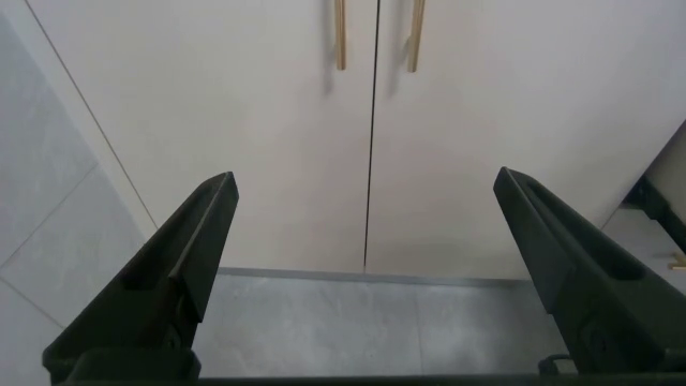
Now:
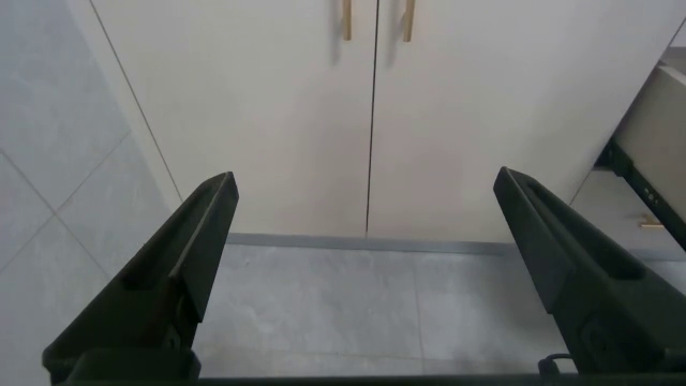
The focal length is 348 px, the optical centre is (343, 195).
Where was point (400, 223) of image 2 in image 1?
[402, 259]
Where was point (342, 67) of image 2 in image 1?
[336, 97]
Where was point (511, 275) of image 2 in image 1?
[523, 311]
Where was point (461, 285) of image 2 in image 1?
[468, 324]
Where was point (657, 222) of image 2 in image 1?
out of view
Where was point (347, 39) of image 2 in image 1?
[341, 68]
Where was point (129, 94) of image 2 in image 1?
[91, 126]
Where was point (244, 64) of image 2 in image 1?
[222, 94]
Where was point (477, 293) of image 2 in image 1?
[486, 333]
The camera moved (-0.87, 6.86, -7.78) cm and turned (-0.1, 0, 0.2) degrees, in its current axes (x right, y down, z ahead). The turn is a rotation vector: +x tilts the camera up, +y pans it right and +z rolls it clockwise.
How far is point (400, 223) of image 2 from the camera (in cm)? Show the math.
Same point in image 1: (402, 259)
Lens distortion: small
Without the rotation = (402, 259) rotated by (0.1, 0, -0.2) degrees = (402, 258)
Parallax in y = 258 - 223 = 35 px
Pixels from centre = 258 - 195 = 63 px
Depth = (focal length · move down - pixels from centre · move ahead) / parallax = (348 · 6.86 - 63 · (-7.78)) / 35 = (2387.28 - (-490.14)) / 35 = 2877.42 / 35 = 82.2 cm
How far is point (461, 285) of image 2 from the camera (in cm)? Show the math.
Same point in image 1: (468, 324)
Lens distortion: small
Without the rotation = (468, 324) rotated by (0.1, 0, -0.2) degrees = (468, 323)
Parallax in y = 323 - 285 = 38 px
Pixels from centre = 323 - 195 = 128 px
Depth = (focal length · move down - pixels from centre · move ahead) / parallax = (348 · 6.86 - 128 · (-7.78)) / 38 = (2387.28 - (-995.84)) / 38 = 3383.12 / 38 = 89.0 cm
